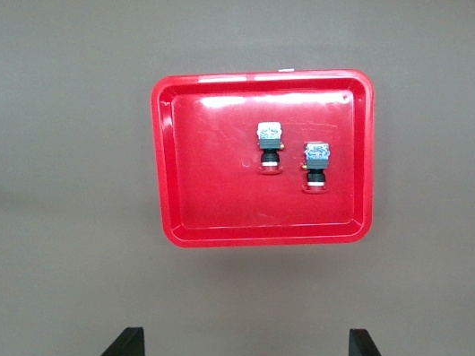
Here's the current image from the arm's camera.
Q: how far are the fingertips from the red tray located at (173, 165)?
The fingertips are 432 millimetres from the red tray located at (173, 165).
